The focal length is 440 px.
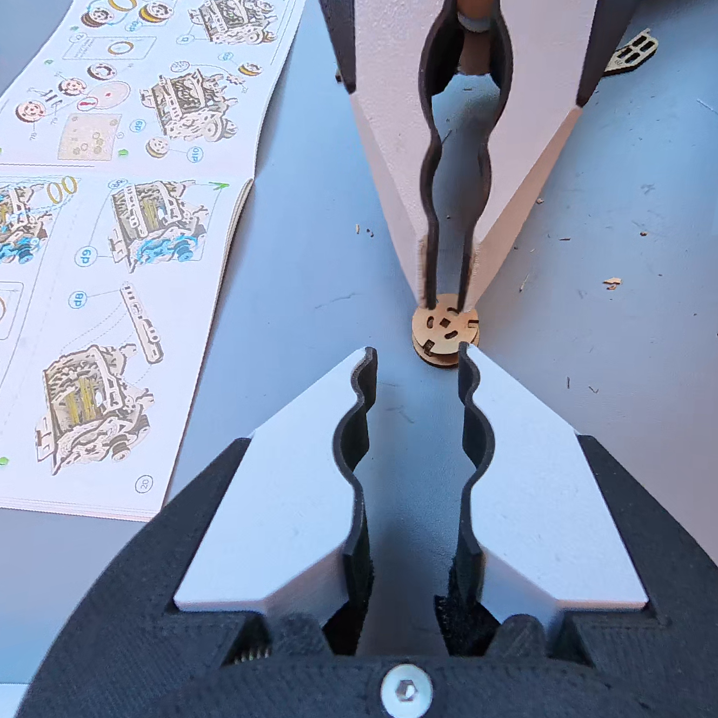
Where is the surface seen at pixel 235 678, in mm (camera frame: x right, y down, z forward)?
(-14, 38, 52)

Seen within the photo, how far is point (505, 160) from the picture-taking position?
123 mm

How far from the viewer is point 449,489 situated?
144 millimetres

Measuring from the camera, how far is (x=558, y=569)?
6.1 cm

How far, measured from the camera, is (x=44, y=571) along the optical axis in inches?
6.32

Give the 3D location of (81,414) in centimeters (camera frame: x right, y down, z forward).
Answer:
(-10.2, 2.3, 18.3)

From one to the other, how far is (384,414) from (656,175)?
0.160m

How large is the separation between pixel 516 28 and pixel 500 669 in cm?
14.4

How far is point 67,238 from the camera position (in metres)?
0.217

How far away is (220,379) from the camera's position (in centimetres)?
17.9

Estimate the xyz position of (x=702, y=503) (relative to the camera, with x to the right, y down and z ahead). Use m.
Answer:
(0.115, 0.048, 0.125)

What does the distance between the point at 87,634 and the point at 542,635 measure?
0.204 ft

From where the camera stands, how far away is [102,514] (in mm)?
165

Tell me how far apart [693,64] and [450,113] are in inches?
4.86

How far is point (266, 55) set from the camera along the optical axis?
0.252 m

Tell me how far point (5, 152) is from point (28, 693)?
0.271 meters

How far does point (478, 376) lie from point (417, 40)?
0.303 ft

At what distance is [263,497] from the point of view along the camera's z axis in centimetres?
8.2
